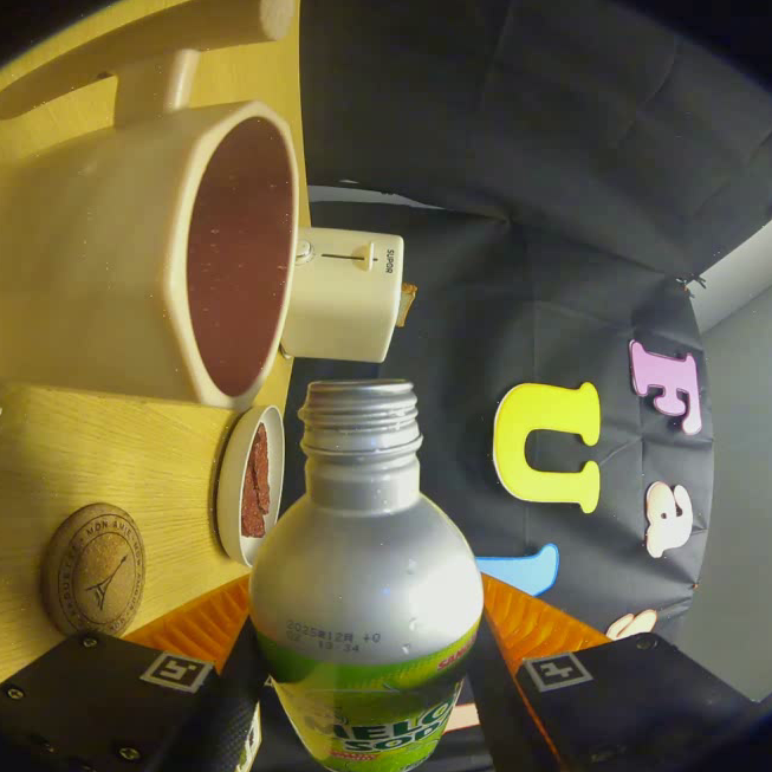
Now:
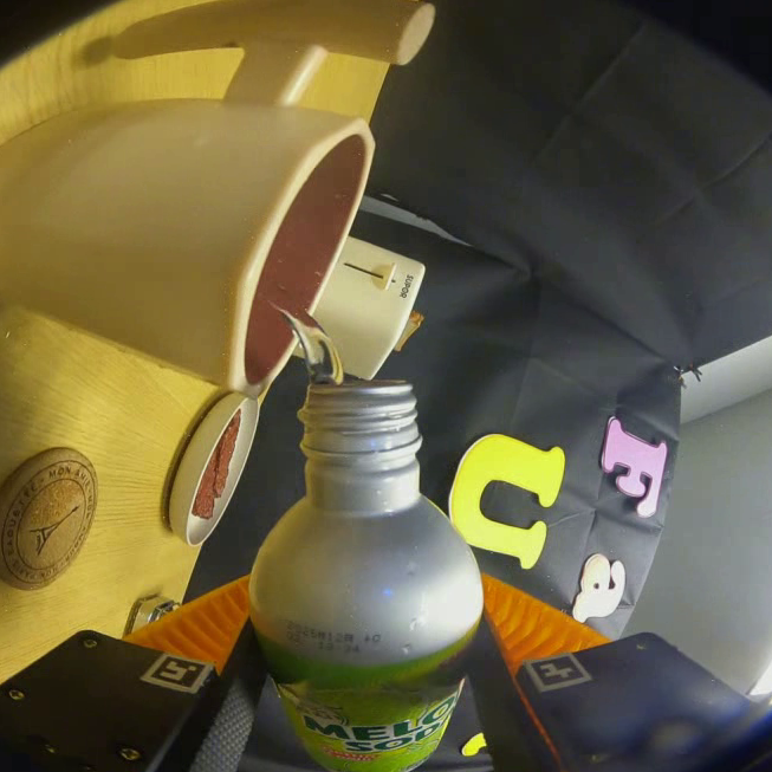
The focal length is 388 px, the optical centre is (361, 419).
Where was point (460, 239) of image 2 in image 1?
[431, 204]
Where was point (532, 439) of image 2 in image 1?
[559, 380]
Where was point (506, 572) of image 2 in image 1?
[569, 521]
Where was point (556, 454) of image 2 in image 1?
[587, 390]
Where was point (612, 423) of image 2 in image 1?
[634, 347]
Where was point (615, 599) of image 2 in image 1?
[686, 526]
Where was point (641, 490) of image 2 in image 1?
[681, 407]
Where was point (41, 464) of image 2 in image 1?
[77, 524]
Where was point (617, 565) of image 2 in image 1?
[679, 490]
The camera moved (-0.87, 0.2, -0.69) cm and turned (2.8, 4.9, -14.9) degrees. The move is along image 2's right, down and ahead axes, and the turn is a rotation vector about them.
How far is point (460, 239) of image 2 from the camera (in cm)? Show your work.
In image 1: (431, 204)
Lens distortion: too large to triangulate
Depth ≈ 89.8 cm
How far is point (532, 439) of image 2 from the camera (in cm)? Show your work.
In image 1: (559, 380)
Lens distortion: too large to triangulate
Depth ≈ 82.4 cm
